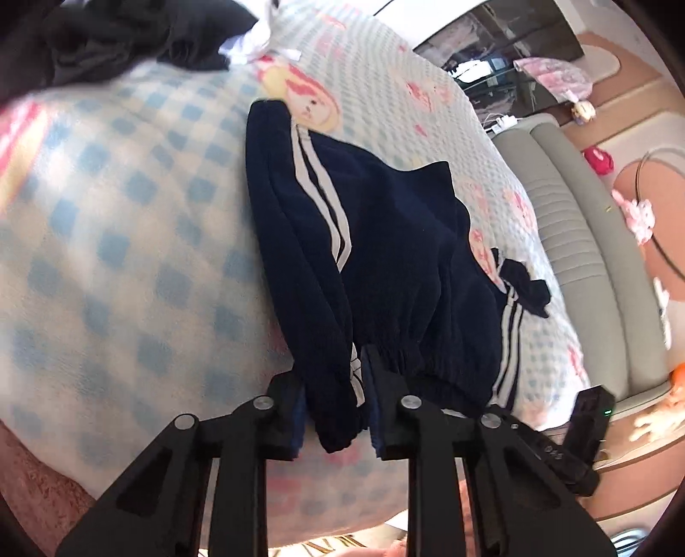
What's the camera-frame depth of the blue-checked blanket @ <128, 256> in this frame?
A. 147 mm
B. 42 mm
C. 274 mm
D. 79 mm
D
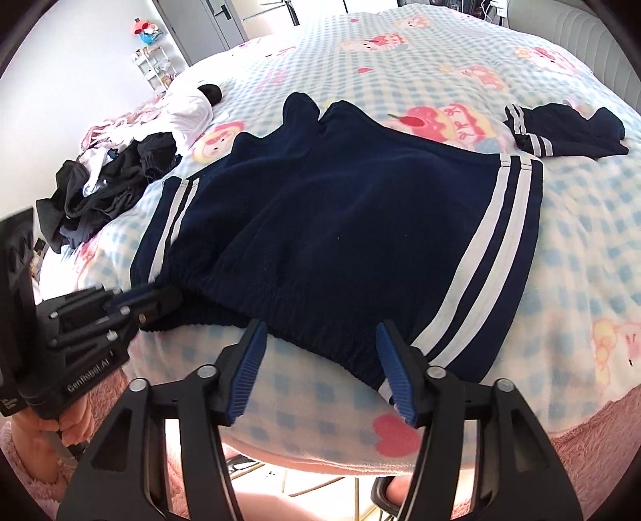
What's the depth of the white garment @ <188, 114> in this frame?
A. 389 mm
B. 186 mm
A
